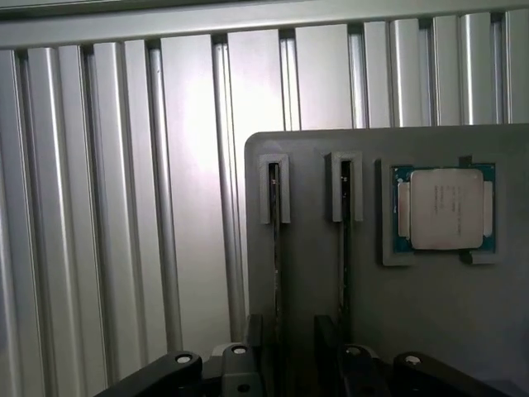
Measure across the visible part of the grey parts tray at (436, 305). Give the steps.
True span: about 13.0 cm
Edge pixels: (386, 129), (391, 357)
Span in the image = sqrt((391 - 386)^2 + (357 - 129)^2) = 228 px
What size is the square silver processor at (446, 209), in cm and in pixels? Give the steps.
True span: about 4.2 cm
Edge pixels: (446, 169), (446, 249)
Span in the image = 249 - 169 = 80 px
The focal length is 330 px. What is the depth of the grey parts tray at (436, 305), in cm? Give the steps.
Depth = focal length * true span / span in the image = 330 * 13.0 / 228 = 18.8 cm
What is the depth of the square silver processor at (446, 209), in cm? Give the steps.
Depth = focal length * true span / span in the image = 330 * 4.2 / 80 = 17.3 cm
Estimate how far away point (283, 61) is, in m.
0.19
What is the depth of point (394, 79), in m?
0.19
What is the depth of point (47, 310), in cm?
20.2
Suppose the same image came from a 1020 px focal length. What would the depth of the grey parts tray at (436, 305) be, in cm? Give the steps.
Depth = focal length * true span / span in the image = 1020 * 13.0 / 228 = 58.2 cm
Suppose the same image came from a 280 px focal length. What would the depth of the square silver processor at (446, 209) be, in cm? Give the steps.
Depth = focal length * true span / span in the image = 280 * 4.2 / 80 = 14.7 cm
